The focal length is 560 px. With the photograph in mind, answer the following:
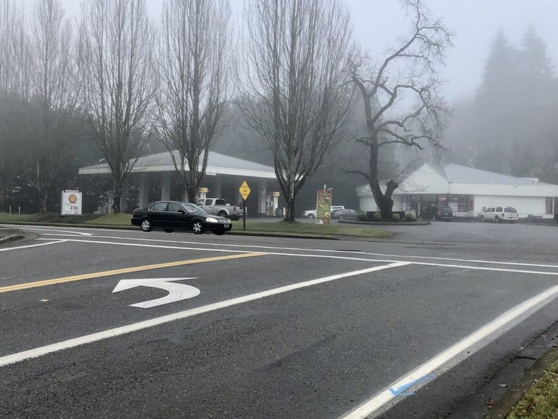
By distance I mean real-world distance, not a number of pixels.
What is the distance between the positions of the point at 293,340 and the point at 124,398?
2.22 meters

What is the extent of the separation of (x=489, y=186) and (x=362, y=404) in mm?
56879

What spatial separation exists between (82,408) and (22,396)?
1.84ft

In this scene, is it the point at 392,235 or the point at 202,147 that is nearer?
the point at 392,235

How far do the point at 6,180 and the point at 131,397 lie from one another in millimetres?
51613

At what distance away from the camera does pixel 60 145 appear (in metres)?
44.6

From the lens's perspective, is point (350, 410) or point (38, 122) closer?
point (350, 410)

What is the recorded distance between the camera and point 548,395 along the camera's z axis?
14.2ft

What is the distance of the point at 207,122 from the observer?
34818 millimetres

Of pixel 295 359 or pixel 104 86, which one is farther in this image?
pixel 104 86

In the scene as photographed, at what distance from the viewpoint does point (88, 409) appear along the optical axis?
4.16 metres

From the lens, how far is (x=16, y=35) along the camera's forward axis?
45225 millimetres

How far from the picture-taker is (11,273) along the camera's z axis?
1030cm

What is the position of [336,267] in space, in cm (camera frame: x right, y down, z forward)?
(122, 123, 1197)

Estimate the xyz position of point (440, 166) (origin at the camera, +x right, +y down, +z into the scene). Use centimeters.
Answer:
(1851, -493, 6430)

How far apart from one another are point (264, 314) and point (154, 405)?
312cm

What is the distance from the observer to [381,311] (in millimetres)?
7686

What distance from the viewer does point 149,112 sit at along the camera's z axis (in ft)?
124

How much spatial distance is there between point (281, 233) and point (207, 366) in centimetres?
2107

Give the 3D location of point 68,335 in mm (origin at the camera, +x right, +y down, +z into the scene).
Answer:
(-2280, 1367, 6121)

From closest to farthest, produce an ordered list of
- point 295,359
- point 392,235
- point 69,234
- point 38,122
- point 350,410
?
point 350,410 < point 295,359 < point 69,234 < point 392,235 < point 38,122

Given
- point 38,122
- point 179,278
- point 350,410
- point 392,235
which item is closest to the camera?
point 350,410

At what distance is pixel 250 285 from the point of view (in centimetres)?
936
